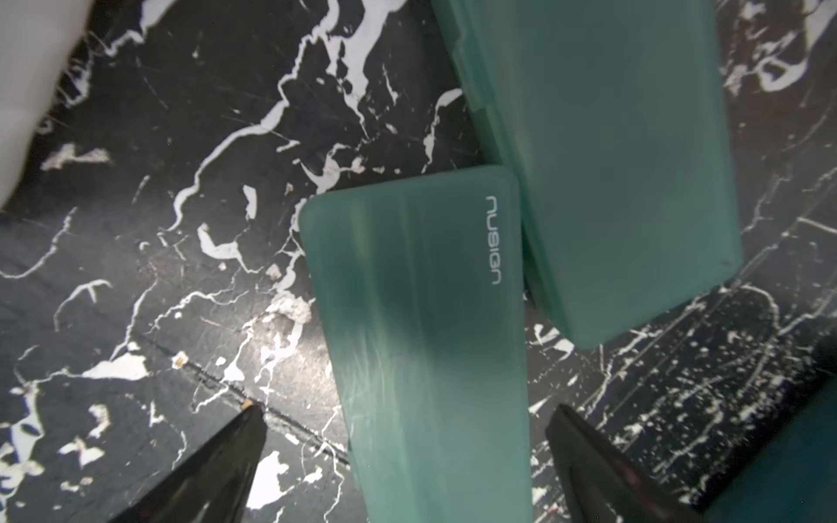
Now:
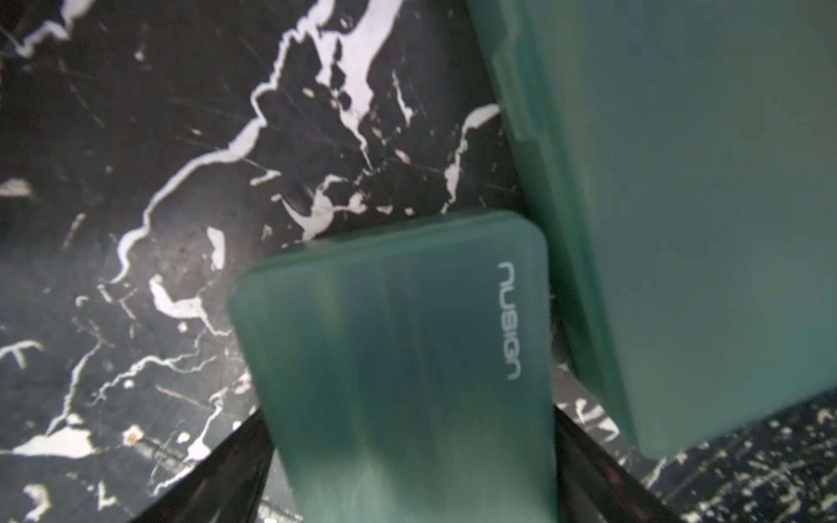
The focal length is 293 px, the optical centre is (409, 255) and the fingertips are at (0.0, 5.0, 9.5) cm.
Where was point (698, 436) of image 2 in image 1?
[614, 328]
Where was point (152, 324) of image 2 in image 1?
[199, 264]
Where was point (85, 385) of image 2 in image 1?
[144, 317]
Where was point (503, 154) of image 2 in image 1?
[466, 126]
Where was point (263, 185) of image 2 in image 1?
[286, 152]
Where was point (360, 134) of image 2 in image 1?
[359, 111]
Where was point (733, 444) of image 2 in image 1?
[663, 361]
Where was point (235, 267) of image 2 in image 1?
[264, 217]
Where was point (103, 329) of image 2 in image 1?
[160, 269]
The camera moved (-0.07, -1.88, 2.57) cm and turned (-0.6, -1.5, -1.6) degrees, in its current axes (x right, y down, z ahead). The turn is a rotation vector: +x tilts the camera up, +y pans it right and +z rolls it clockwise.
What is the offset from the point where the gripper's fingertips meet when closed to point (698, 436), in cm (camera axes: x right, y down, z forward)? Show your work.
Match in image 1: (614, 328)
Lens distortion: small
With the camera's turn undone = (614, 328) rotated by (0.6, 1.5, 1.6) degrees = (623, 332)
Parallax in y = 332 - 436 = -104 px
Pixels from centre = 332 - 255 = 77 px
Depth = (focal length · move down - pixels from centre · move ahead) / parallax = (293 · (-1.88) - 77 · 2.57) / (-104) = (-550.84 - 197.89) / (-104) = -748.73 / (-104) = 7.2 cm
Right of the camera ≈ 7.2 cm
Down from the camera ≈ 4.2 cm
From the fingertips = (right, down, depth) - fingertips = (7.2, 4.2, 7.2) - (0.0, 5.0, 9.5) = (7.2, -0.8, -2.3) cm
Between the fingers? no
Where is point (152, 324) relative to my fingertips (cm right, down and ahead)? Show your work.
Match in image 1: (199, 264)
Lens distortion: small
With the camera's turn undone = (199, 264) rotated by (0.6, 1.5, 1.6) degrees = (210, 255)
Parallax in y = 255 - 324 = -69 px
Pixels from centre = 255 - 255 = 0 px
Depth = (focal length · move down - pixels from centre · move ahead) / parallax = (293 · (-1.88) - 0 · 2.57) / (-69) = (-550.84 - 0) / (-69) = -550.84 / (-69) = 8.0 cm
Right of the camera = (x - centre x) · depth / focal length = (152 - 409) · 8.0 / 293 = -7.0 cm
Down from the camera = (y - centre y) · depth / focal length = (324 - 255) · 8.0 / 293 = 1.9 cm
From the fingertips = (right, down, depth) - fingertips = (-7.0, 1.9, 8.0) - (0.0, 5.0, 9.5) = (-7.0, -3.1, -1.5) cm
Between the fingers? no
